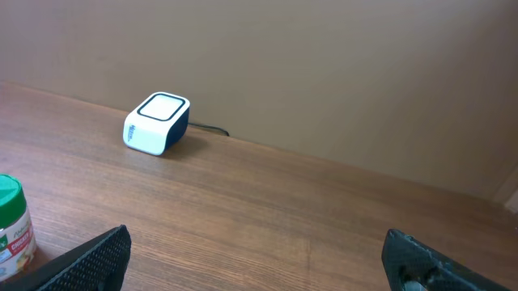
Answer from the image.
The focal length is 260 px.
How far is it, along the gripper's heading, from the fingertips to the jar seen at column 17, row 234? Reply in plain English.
Looking down the gripper's axis, the fingertips are behind the jar seen at column 17, row 234 by 0.111 meters.
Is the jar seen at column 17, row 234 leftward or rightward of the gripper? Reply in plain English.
Compared with the jaws, the jar seen at column 17, row 234 is off to the left.
